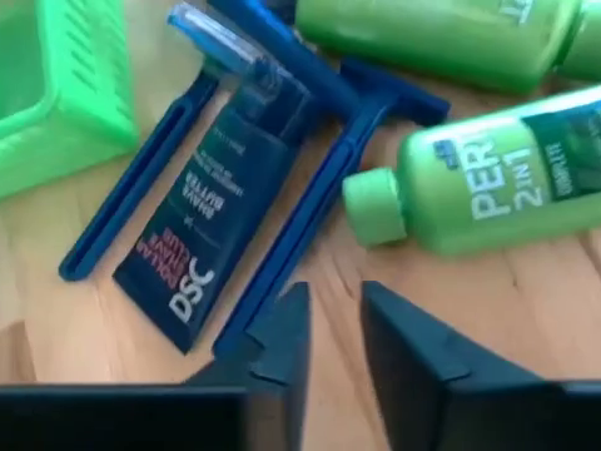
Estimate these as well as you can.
Relative to the camera, the spot at pixel (78, 77) sits at a depth of 13.0cm.
Judging by eye, the spot at pixel (322, 183) is 13.6cm from the camera.
The spot at pixel (560, 328) lies at roughly 11.8cm from the camera.
